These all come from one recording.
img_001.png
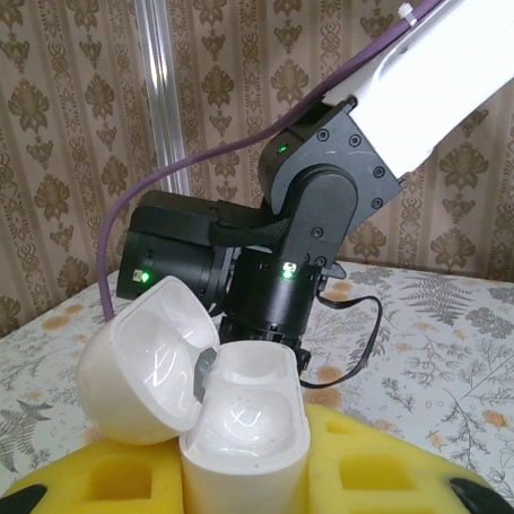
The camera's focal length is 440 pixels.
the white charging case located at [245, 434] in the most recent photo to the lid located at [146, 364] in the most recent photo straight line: 1.9 cm
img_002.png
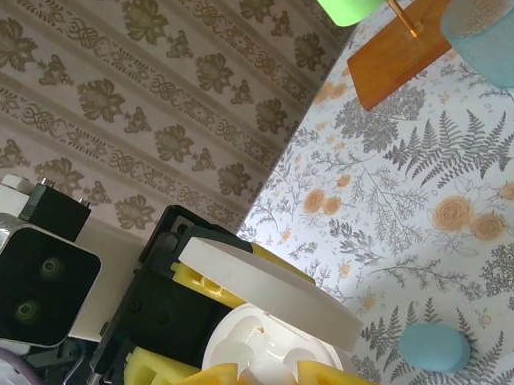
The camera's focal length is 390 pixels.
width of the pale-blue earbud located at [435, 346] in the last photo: 4.3 cm
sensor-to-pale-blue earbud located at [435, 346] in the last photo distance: 34.4 cm
